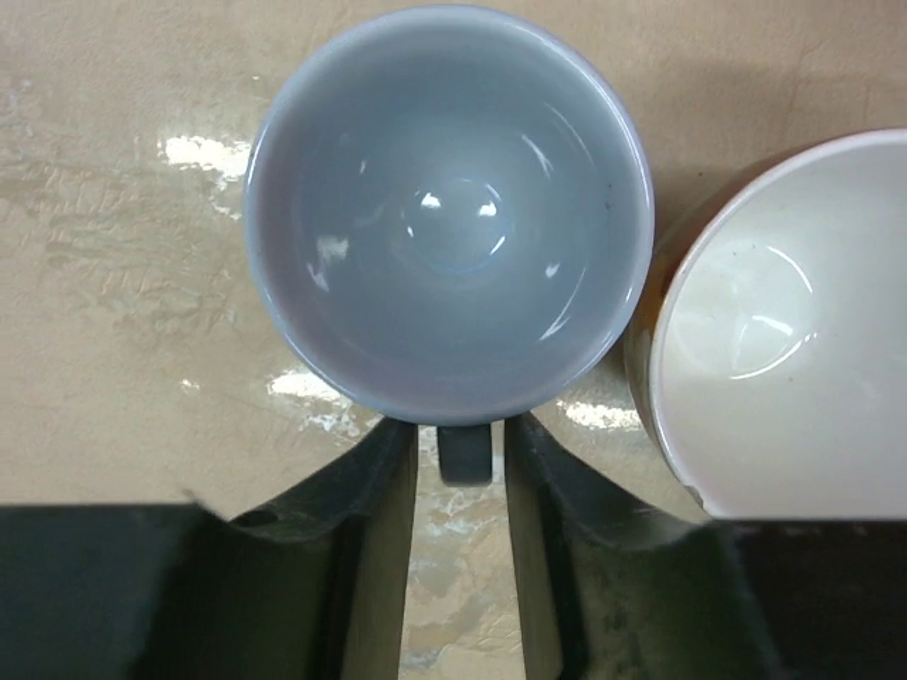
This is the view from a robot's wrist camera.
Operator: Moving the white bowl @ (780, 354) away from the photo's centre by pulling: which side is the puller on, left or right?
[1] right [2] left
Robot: [1] right
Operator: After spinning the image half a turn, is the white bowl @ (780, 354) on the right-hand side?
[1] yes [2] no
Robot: [2] no
